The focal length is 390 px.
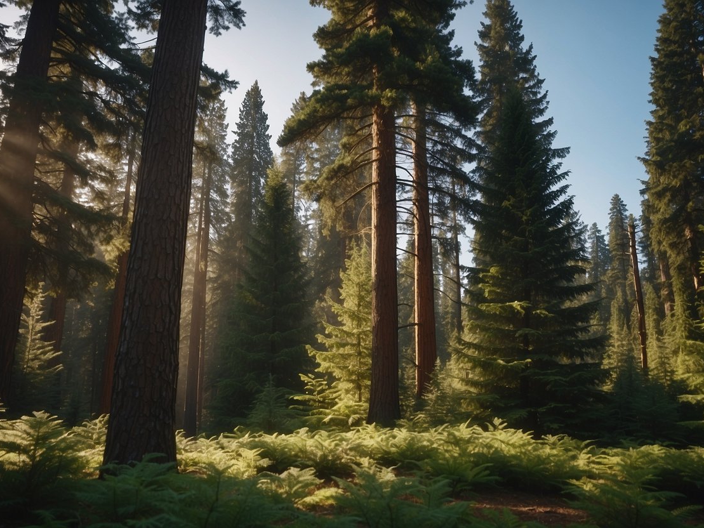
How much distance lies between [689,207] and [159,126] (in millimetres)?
22595

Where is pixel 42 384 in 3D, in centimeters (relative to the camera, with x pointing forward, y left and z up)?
(1567, 1259, -490)

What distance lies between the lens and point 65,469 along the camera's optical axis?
3283 millimetres

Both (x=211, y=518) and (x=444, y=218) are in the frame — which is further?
(x=444, y=218)

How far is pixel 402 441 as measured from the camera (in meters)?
5.84

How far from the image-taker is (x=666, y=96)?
66.8 feet

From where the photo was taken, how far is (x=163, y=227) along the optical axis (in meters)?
4.70

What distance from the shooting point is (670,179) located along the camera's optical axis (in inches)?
764

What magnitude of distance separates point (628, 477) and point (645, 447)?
287 centimetres

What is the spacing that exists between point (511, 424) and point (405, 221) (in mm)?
6288

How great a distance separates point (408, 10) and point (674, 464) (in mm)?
10841

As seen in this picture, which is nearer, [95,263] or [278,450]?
[278,450]

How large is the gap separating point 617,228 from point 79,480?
63005 mm

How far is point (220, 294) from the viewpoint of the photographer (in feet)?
90.2

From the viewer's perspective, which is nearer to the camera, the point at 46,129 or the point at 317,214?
the point at 46,129

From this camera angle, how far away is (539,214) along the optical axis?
34.2 ft

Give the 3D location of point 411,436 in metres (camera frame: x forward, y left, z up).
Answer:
(5.99, -0.90, -2.62)

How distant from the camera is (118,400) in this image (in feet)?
13.9

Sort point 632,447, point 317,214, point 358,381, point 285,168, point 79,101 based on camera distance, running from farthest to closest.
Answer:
point 285,168
point 317,214
point 358,381
point 79,101
point 632,447

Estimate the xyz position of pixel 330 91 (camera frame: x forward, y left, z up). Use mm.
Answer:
(9598, 531, 4207)

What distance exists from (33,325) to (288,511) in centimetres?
1636

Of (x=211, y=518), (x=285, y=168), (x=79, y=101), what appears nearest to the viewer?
(x=211, y=518)

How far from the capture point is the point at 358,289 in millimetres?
12950
